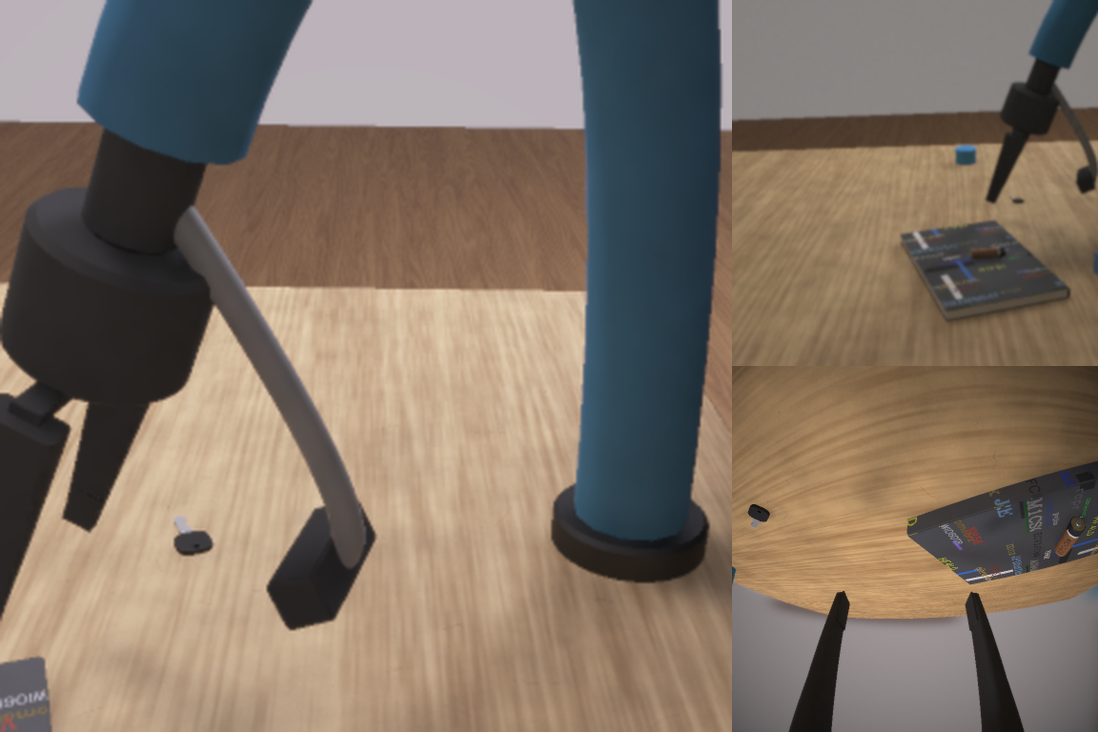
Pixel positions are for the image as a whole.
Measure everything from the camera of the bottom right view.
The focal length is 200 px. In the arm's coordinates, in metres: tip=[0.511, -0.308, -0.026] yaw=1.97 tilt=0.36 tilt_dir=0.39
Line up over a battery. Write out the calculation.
Battery: pixel (1070, 536)
Going straight down, the gripper lands at: (908, 534)
Gap right in the picture ≈ 0.131 m
Gap up in the picture ≈ 0.026 m
Picture right, in the arm's axes = (cos(yaw), sin(yaw)) = (cos(1.97), sin(1.97)) = (-0.389, 0.921)
Picture up, in the arm's axes = (-sin(yaw), cos(yaw)) = (-0.921, -0.389)
Move = gap right × picture right + gap up × picture up = 0.131 × (-0.389, 0.921) + 0.026 × (-0.921, -0.389) = (-0.075, 0.111) m
Target = tip + move = (0.511, -0.308) + (-0.075, 0.111) = (0.436, -0.197) m
Distance to move = √((-0.075)² + 0.111²) = 0.134 m
Lined up before the move (within 0.02 m)? 0.134 ≥ 0.02, so no
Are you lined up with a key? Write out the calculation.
Key: pixel (758, 515)
Going straight down, the gripper lands at: (908, 534)
Gap right in the picture ≈ -0.134 m
Gap up in the picture ≈ 0.020 m
Picture right, in the arm's axes = (cos(yaw), sin(yaw)) = (cos(1.97), sin(1.97)) = (-0.389, 0.921)
Picture up, in the arm's axes = (-sin(yaw), cos(yaw)) = (-0.921, -0.389)
Move = gap right × picture right + gap up × picture up = -0.134 × (-0.389, 0.921) + 0.020 × (-0.921, -0.389) = (0.034, -0.131) m
Target = tip + move = (0.511, -0.308) + (0.034, -0.131) = (0.545, -0.439) m
Distance to move = √(0.034² + (-0.131)²) = 0.135 m
Lined up (within 0.02 m)? 0.135 ≥ 0.02, so no
